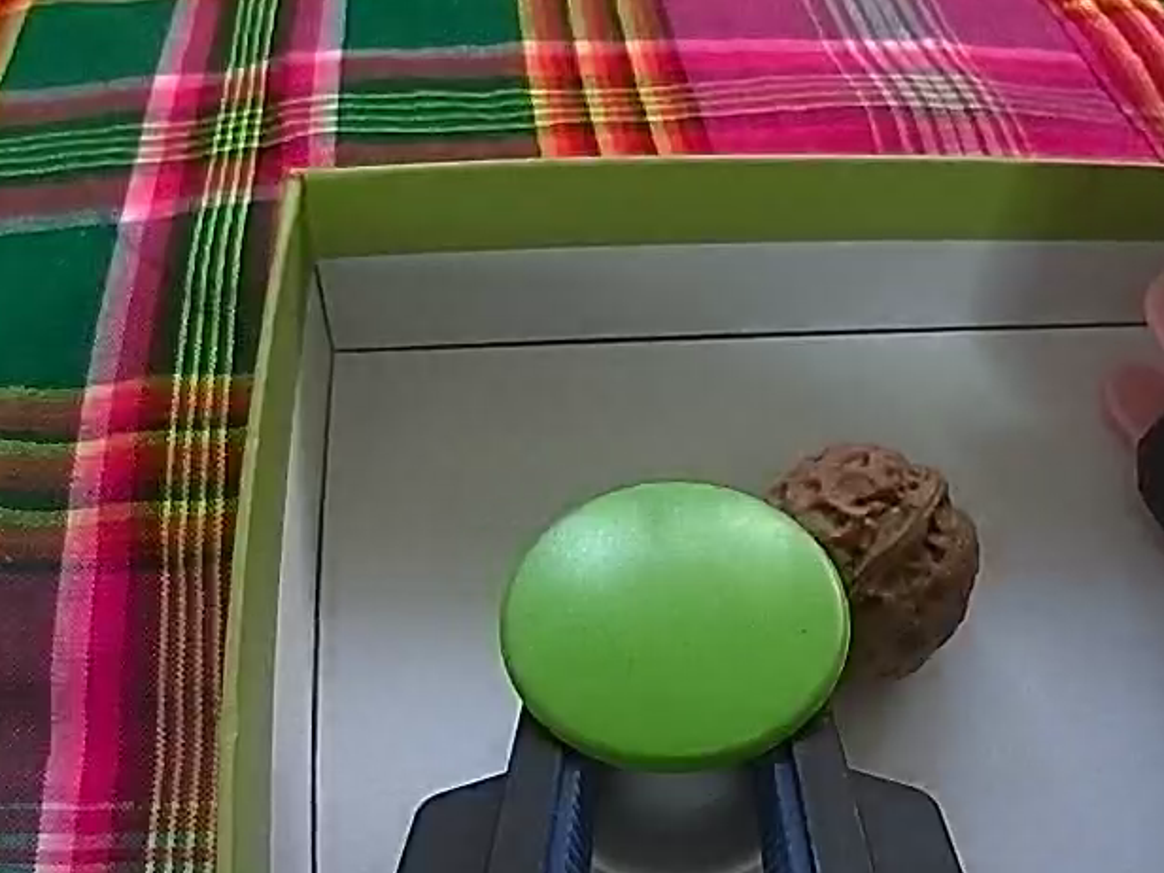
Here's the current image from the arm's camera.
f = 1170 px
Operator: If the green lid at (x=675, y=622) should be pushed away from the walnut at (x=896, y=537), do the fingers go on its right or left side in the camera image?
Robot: right
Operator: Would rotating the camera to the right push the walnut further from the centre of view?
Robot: no
